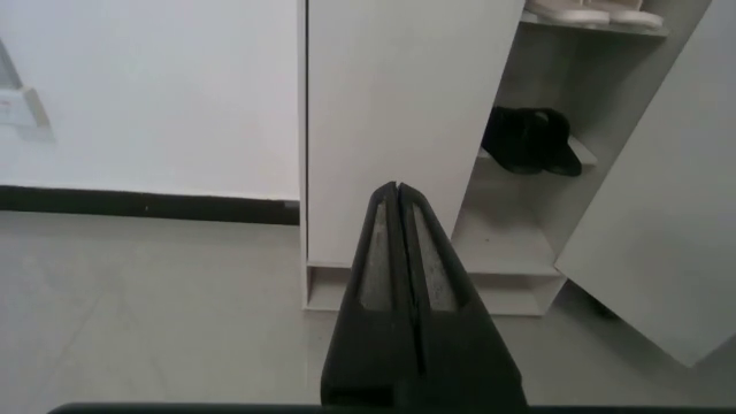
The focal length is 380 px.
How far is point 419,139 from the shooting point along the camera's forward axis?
0.507 meters

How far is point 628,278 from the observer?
1.979 feet

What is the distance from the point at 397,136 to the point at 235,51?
386 mm

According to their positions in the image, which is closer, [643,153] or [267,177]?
[643,153]

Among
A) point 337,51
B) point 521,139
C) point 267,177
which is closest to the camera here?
point 337,51

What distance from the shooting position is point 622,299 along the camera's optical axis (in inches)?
24.43

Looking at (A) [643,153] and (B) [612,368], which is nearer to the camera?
(A) [643,153]

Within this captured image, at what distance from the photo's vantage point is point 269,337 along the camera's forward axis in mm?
693

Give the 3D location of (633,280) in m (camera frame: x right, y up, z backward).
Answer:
(0.424, -0.109, -0.597)

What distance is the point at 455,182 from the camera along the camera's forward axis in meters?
0.559

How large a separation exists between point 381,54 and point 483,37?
0.119 meters

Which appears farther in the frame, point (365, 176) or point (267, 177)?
point (267, 177)

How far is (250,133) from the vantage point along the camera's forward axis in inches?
30.71

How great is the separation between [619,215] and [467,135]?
292 millimetres

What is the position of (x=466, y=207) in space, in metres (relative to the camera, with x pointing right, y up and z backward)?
(0.216, 0.009, -0.822)

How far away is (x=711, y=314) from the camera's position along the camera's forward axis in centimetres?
52.5

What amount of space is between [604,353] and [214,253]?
834mm

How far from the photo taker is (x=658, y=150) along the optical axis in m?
0.519

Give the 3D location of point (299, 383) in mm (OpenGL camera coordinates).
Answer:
(-113, -290, -635)

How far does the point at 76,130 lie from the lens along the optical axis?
0.762 meters

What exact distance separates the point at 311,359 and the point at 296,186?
378mm

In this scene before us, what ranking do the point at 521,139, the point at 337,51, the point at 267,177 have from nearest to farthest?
the point at 337,51 → the point at 521,139 → the point at 267,177

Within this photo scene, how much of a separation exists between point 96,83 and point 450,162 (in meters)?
0.676
